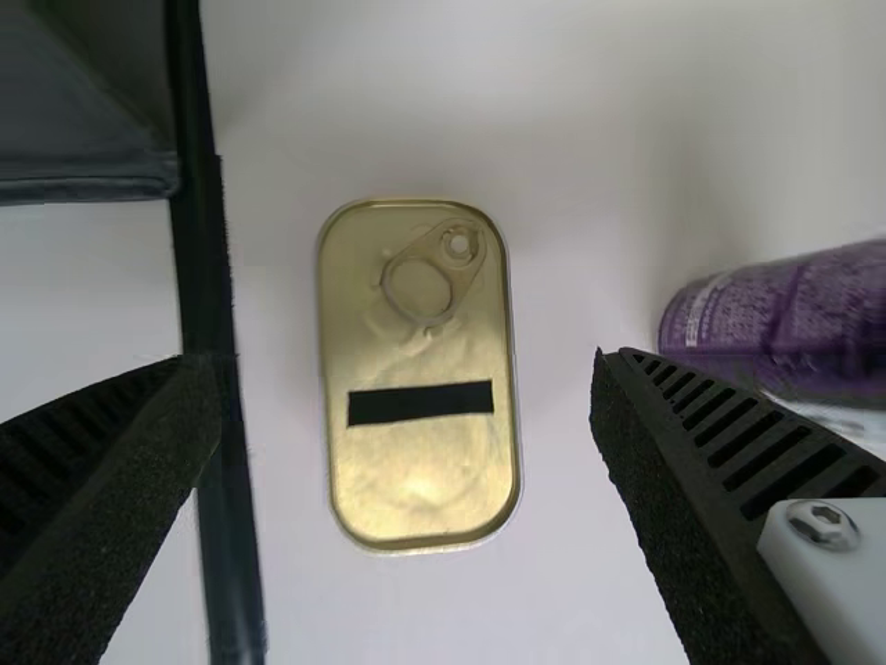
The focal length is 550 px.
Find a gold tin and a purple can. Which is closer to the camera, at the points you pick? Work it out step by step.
Gold tin: pixel (410, 270), depth ≈ 20.2 cm
Purple can: pixel (792, 329), depth ≈ 15.1 cm
Compare the depths: 15.1 < 20.2
Answer: purple can
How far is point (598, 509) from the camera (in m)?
0.212
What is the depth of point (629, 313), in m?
0.217
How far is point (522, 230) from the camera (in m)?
0.211
